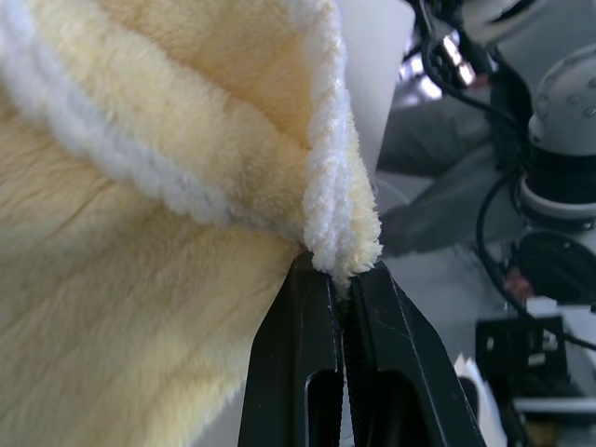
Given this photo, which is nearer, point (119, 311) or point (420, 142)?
point (119, 311)

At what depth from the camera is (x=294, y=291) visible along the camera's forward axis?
0.071 metres

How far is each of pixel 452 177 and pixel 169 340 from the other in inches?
34.16

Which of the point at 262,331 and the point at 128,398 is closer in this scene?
the point at 262,331

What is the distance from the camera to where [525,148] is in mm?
240

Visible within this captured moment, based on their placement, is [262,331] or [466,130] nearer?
[262,331]

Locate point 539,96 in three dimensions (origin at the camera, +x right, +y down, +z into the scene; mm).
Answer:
(136, -73, 204)

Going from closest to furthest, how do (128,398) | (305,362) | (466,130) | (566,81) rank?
1. (305,362)
2. (128,398)
3. (566,81)
4. (466,130)

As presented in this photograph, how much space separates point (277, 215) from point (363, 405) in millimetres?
45

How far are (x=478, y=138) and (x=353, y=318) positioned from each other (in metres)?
0.870

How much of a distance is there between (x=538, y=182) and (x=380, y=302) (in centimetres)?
22.7

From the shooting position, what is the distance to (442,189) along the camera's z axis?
0.864 metres

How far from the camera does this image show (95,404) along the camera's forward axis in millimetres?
87

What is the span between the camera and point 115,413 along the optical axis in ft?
0.288

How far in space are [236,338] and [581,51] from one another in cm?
22.2

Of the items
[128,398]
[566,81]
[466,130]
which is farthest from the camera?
[466,130]

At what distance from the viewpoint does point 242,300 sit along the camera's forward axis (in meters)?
0.097

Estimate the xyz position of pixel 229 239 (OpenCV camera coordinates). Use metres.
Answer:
(-0.018, 0.004, 0.096)

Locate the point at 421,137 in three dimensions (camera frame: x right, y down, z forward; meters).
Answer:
(0.291, -0.209, 0.869)

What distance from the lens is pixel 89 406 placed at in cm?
8.7

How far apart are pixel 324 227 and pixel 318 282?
0.011m

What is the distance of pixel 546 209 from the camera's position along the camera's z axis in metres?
0.246

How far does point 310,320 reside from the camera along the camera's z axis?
66mm
